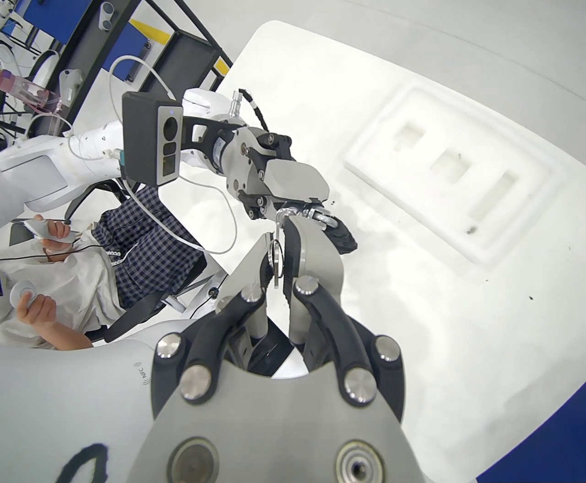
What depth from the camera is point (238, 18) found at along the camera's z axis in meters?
1.468

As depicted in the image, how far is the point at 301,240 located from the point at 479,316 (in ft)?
1.452

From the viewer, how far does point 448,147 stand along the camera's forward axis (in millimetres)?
373

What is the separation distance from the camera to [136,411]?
27.4cm

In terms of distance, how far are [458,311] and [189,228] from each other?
63.9cm

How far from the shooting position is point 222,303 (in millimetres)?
86

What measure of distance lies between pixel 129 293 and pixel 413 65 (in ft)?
5.181

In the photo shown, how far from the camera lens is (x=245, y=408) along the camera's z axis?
0.054 meters

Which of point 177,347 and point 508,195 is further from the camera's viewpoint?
point 508,195

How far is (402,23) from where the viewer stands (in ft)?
3.508

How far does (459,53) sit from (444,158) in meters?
1.071

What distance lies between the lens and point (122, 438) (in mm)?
240

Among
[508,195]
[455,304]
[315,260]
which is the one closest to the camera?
[315,260]

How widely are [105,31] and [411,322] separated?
1222 millimetres

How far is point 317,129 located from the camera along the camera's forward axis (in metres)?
0.495

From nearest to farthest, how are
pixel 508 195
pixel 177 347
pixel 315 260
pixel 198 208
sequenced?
pixel 177 347
pixel 315 260
pixel 508 195
pixel 198 208

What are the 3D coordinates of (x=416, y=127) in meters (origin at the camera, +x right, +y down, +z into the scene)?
(0.240, -0.193, 0.394)

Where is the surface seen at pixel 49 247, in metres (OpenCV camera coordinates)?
(-0.768, 0.054, 0.655)

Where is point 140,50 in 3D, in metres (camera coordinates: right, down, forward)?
(-1.134, -1.389, 1.578)

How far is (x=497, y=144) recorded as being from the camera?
34.5 cm

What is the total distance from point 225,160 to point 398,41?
1.389 metres

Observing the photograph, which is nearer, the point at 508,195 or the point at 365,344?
the point at 365,344

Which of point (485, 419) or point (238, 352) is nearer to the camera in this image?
point (238, 352)
